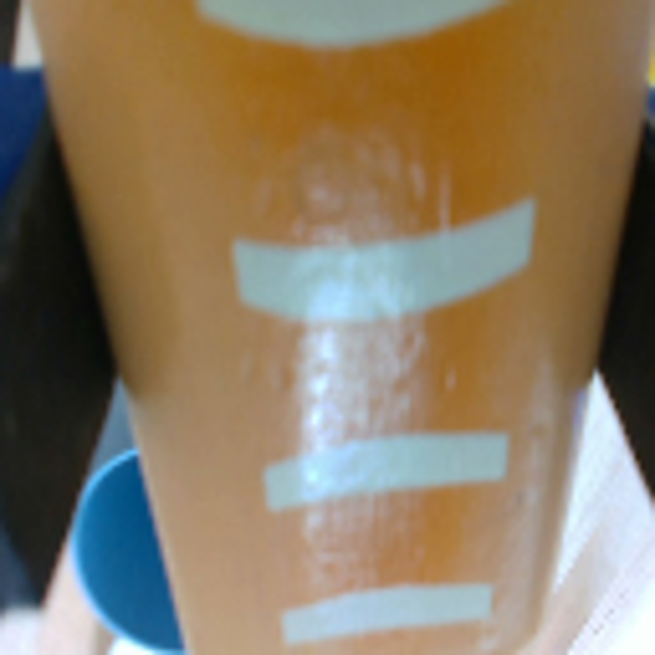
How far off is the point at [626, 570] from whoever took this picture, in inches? 14.9
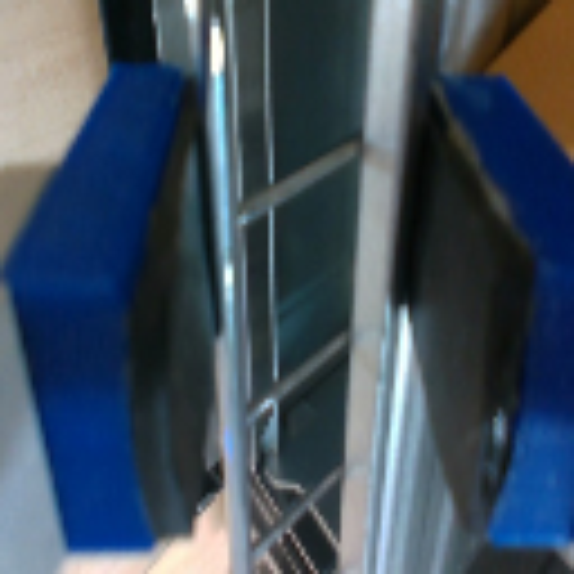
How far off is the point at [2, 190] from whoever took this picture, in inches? 6.2
